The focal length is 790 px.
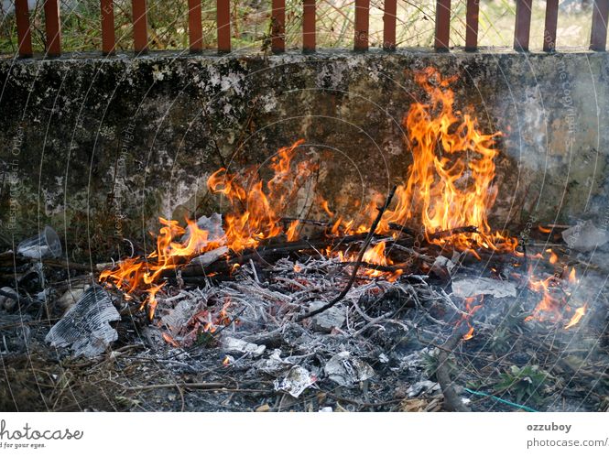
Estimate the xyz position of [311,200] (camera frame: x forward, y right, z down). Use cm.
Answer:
(495, 5, -18)

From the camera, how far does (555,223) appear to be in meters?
5.03

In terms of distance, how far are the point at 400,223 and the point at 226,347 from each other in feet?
4.99

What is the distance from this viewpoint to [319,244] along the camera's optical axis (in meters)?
4.68

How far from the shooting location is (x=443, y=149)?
16.1ft

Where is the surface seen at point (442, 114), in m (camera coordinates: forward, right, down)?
(4.85, 0.85, -0.70)

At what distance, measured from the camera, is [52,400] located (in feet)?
11.6

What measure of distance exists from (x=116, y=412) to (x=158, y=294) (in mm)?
966

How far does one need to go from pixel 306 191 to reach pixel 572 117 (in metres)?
1.72

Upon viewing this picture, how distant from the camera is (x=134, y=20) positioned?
4696 millimetres

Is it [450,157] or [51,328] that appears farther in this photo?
[450,157]

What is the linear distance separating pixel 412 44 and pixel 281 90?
1.86m

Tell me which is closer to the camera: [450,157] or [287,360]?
[287,360]

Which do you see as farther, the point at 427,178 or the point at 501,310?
the point at 427,178

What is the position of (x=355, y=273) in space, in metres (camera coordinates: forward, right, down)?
(4.17, 0.27, 0.24)

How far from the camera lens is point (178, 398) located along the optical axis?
3600mm

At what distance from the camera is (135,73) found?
466cm

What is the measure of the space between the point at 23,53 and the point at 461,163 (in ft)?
9.01

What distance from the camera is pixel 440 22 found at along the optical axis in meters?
4.78

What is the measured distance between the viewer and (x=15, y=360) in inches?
150

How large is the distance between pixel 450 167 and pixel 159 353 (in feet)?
7.08
